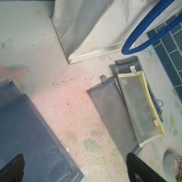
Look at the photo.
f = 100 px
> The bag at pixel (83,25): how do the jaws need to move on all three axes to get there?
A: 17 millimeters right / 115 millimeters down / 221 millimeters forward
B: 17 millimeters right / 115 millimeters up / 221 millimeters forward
B
